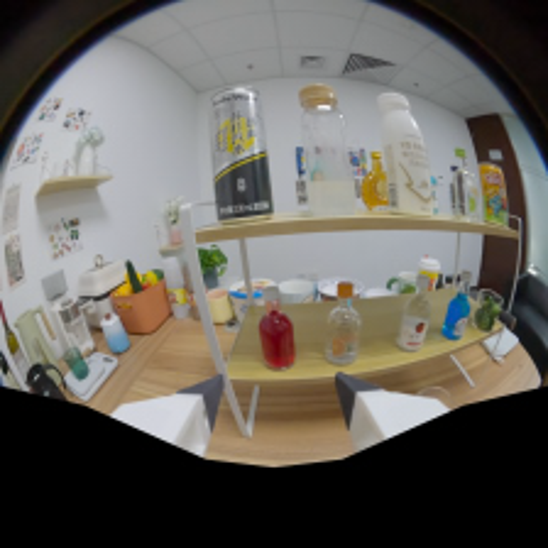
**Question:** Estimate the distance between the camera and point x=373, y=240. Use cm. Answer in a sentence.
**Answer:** The camera depth at point x=373, y=240 is 193.3 centimeters.

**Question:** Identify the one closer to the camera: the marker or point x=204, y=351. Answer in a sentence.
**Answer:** I don't see the marker anywhere in the frame.

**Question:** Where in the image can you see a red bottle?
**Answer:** x=277, y=338

